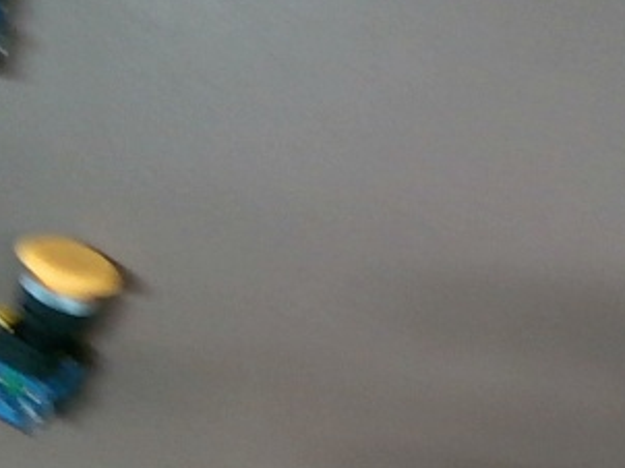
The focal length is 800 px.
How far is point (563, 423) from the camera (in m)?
0.365
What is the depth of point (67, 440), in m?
0.379
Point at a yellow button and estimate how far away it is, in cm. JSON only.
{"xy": [65, 264], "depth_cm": 33.2}
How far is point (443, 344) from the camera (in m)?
0.358
